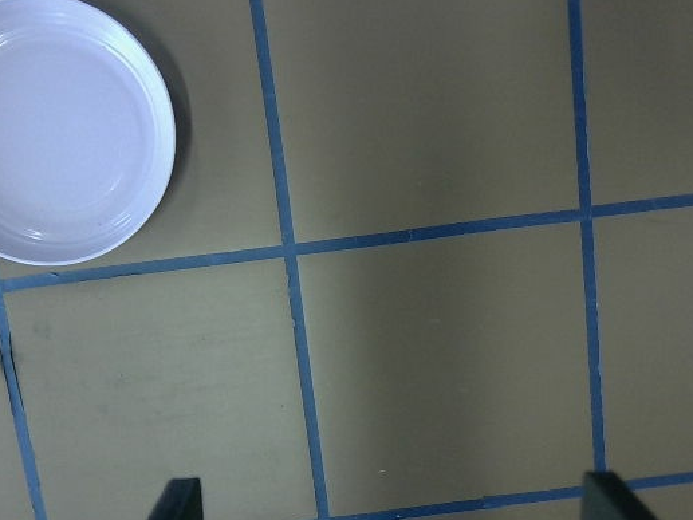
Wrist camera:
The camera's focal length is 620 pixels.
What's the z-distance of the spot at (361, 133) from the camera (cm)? 48.8 cm
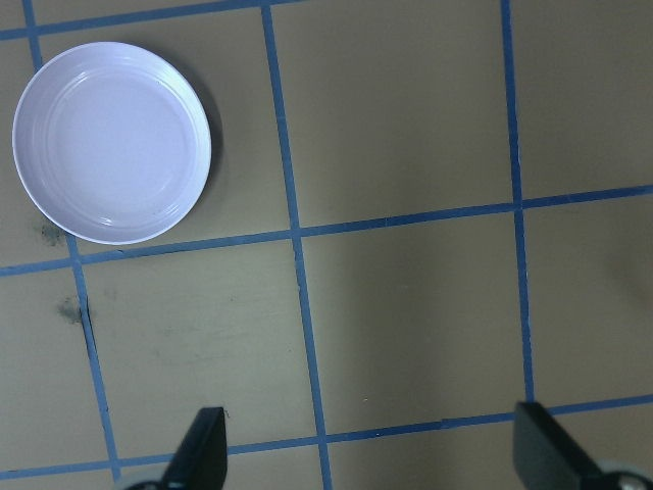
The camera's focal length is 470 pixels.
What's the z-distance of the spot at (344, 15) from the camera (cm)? 47.9 cm
